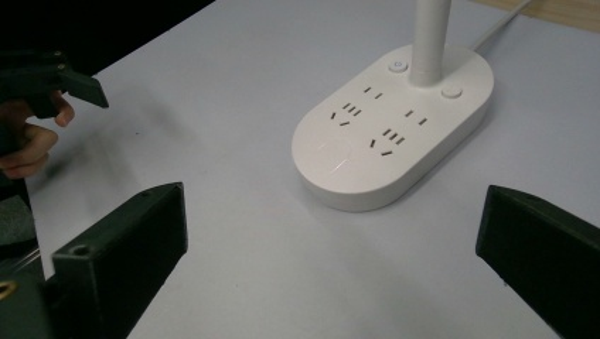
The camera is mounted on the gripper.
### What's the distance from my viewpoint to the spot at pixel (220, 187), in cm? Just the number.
28

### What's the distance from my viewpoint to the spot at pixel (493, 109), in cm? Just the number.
25

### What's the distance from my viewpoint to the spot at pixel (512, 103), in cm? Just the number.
25

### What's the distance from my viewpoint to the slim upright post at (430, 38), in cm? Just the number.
21

